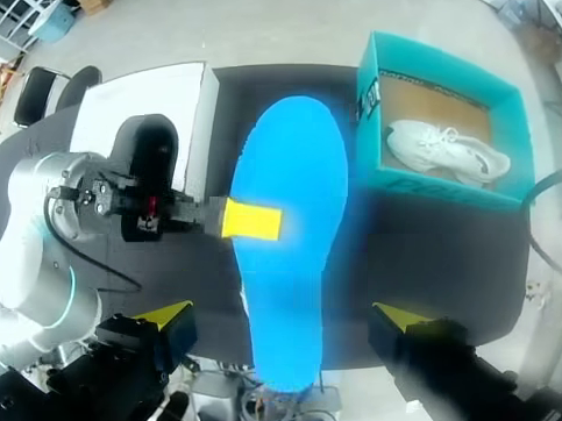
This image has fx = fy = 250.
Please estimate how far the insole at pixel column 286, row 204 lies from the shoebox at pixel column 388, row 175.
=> My estimate is 24.6 centimetres.
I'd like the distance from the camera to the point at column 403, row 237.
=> Estimated at 47.5 centimetres.
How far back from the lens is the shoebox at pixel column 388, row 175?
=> 35.7 centimetres.
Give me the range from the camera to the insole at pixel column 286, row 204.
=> About 18.0 centimetres from the camera.
